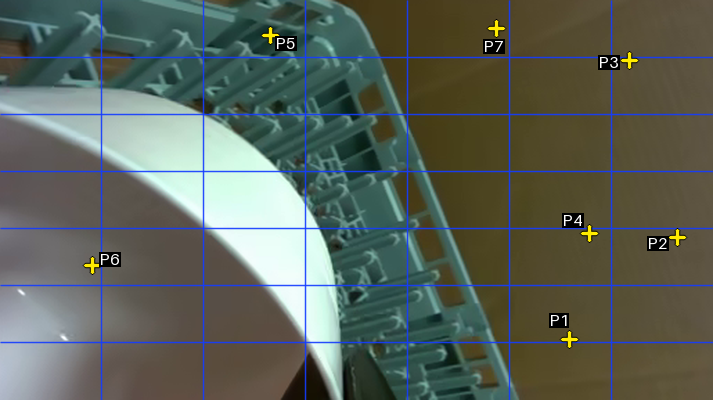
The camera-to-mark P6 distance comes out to 13.2 cm.
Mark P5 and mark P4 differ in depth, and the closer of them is mark P5.
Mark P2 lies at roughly 44.5 cm from the camera.
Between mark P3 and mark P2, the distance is 17.8 cm.
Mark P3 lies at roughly 44.2 cm from the camera.
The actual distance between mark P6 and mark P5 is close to 29.3 cm.
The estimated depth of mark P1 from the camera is 50.2 cm.
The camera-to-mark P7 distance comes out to 48.8 cm.
